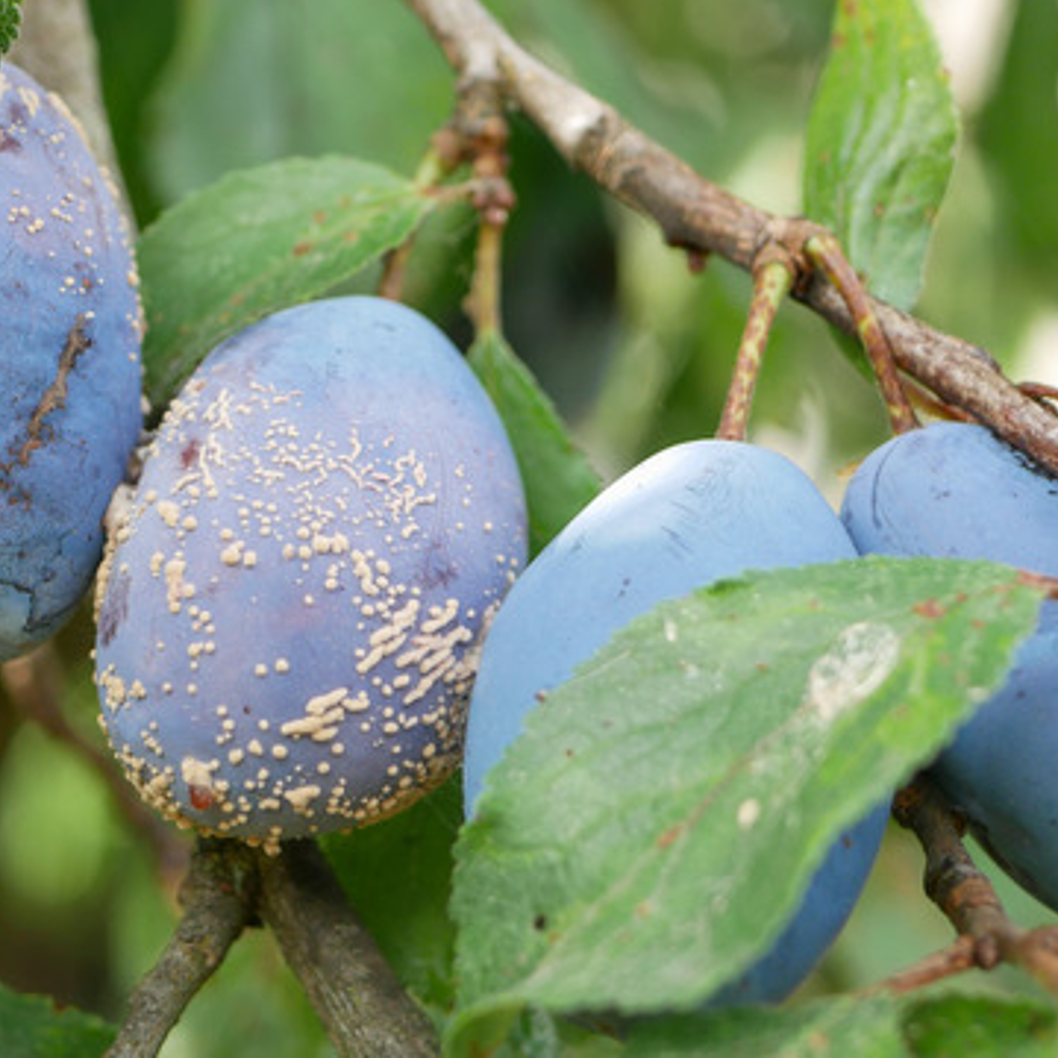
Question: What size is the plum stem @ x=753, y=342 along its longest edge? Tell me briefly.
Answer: Around 1.7 cm, longest side.

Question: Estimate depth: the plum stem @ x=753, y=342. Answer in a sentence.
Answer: The depth is 26.5 cm.

